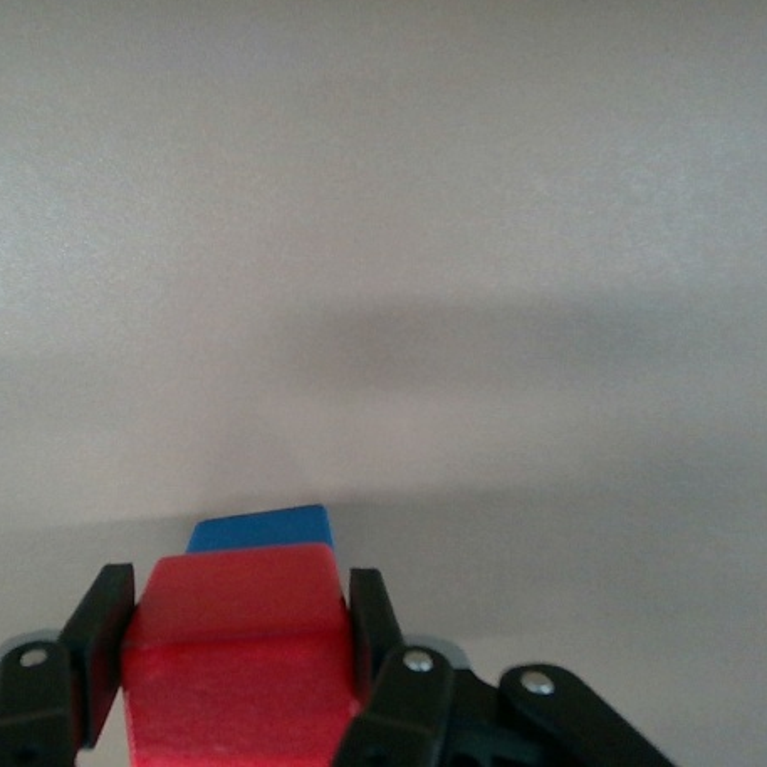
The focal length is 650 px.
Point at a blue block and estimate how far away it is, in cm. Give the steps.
Pixel: (297, 524)
Endpoints: (194, 532), (330, 525)
Apparent span = √((330 - 194)² + (532 - 525)²) = 136 px
Physical span ≈ 4.8 cm
Distance from the camera = focal length × physical span / apparent span = 650 × 4.8 / 136 = 22.9 cm
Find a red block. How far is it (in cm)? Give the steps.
Pixel: (239, 648)
Endpoints: (123, 668), (350, 653)
Apparent span = √((350 - 123)² + (668 - 653)²) = 227 px
Physical span ≈ 4.7 cm
Distance from the camera = focal length × physical span / apparent span = 650 × 4.7 / 227 = 13.5 cm
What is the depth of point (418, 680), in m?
0.11
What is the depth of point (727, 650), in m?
0.25
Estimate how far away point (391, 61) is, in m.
0.22
